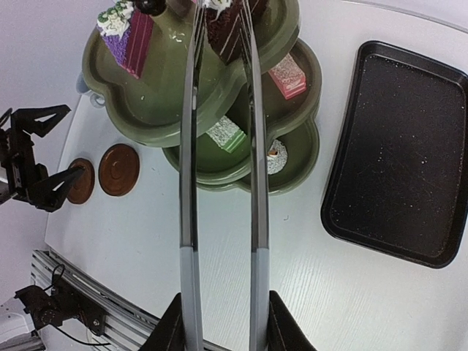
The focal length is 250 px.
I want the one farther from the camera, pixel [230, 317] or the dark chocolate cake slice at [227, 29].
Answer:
pixel [230, 317]
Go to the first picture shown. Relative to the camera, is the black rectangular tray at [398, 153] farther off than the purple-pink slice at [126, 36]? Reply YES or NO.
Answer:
YES.
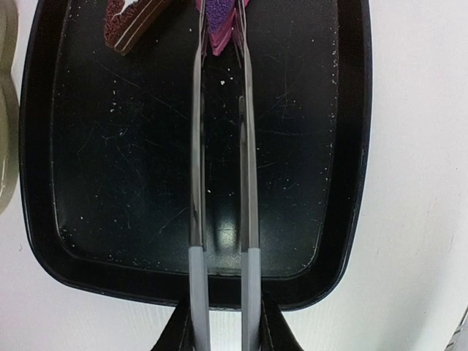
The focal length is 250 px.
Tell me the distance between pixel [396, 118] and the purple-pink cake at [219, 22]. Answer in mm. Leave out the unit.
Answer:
147
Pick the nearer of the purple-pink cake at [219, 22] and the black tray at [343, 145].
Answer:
purple-pink cake
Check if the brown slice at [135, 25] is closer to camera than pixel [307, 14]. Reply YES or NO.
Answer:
YES.
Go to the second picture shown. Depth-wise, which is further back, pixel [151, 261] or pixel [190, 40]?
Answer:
pixel [151, 261]
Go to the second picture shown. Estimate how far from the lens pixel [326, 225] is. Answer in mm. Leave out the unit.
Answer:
171
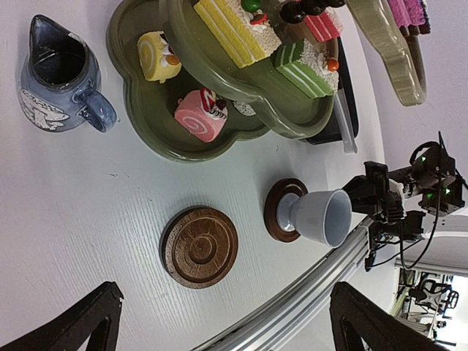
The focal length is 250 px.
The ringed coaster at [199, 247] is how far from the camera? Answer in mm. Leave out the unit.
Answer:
311
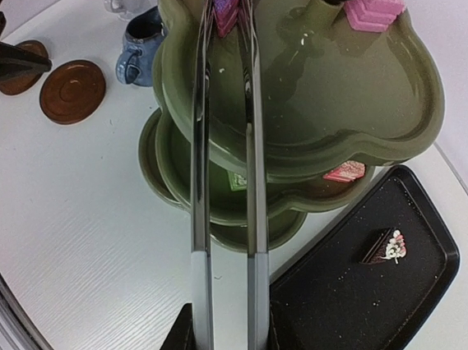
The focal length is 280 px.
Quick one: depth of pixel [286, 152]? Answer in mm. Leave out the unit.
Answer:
126
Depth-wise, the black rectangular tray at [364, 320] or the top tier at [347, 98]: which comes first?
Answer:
top tier
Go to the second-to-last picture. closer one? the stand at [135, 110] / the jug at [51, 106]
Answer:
jug
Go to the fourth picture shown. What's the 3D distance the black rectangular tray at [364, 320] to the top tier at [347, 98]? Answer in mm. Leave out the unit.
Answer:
358
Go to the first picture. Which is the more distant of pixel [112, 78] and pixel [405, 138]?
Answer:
pixel [405, 138]
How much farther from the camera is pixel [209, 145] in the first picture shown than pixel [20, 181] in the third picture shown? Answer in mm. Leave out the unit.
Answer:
91
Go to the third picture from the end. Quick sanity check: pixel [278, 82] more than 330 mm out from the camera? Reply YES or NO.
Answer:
NO.
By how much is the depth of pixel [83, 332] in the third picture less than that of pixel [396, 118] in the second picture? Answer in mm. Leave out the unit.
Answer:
99
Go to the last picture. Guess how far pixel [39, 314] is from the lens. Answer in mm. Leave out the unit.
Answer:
289
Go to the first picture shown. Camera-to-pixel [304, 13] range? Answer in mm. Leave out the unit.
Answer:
421
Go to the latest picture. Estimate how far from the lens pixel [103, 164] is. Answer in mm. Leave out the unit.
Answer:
357
